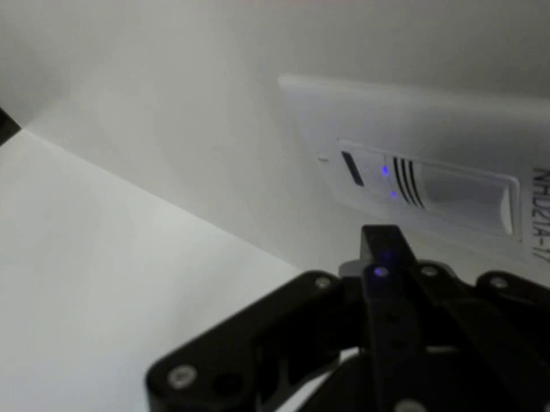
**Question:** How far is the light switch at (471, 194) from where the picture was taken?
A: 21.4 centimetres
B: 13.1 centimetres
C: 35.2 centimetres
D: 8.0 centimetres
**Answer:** B: 13.1 centimetres

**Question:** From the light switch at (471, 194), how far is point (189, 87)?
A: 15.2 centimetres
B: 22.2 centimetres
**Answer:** A: 15.2 centimetres

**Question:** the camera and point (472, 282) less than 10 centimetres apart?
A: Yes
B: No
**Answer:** B: No

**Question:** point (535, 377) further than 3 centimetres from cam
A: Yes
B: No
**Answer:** A: Yes

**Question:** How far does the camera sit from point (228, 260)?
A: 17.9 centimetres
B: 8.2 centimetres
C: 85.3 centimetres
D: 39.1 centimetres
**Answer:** D: 39.1 centimetres

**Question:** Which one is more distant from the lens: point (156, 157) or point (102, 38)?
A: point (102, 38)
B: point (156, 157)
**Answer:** B: point (156, 157)

